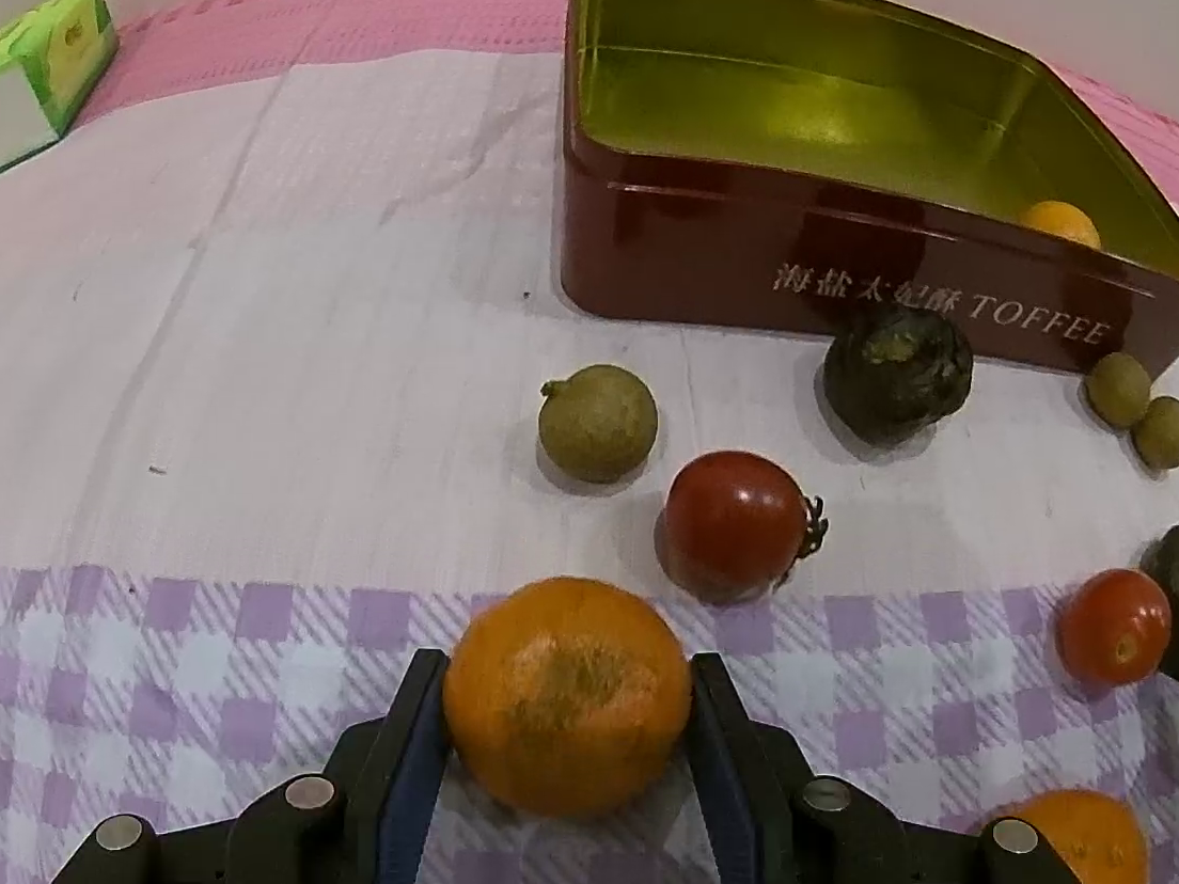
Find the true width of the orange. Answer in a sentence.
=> The orange measures 4.0 cm across.
